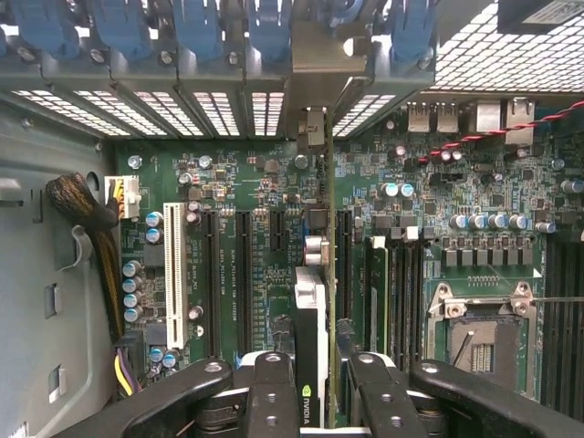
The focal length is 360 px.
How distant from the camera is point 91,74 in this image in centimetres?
10.9

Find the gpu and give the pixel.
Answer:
(310,306)

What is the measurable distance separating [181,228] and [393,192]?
13.0cm

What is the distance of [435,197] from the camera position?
0.230 m

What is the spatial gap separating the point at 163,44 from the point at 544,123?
0.237 meters

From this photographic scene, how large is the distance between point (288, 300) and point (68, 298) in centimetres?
12.0

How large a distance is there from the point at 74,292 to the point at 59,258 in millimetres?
22

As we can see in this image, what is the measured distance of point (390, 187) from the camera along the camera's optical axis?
22.2 cm

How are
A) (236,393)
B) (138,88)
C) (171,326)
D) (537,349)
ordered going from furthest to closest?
(537,349) > (171,326) > (138,88) > (236,393)

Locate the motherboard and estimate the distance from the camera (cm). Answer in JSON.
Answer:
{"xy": [256, 182], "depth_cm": 22.1}

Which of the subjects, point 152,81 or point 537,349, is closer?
point 152,81

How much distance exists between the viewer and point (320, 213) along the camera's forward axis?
0.550 ft

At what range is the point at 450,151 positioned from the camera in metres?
0.222

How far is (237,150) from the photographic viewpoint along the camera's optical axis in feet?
0.720

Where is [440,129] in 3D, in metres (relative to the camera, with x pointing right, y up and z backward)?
(0.089, 0.056, -0.214)

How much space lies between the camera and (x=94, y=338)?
0.198m

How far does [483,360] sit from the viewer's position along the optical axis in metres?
0.238

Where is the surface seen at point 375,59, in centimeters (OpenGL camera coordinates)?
(2.7, 5.2, -11.4)

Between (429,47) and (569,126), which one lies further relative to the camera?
(569,126)
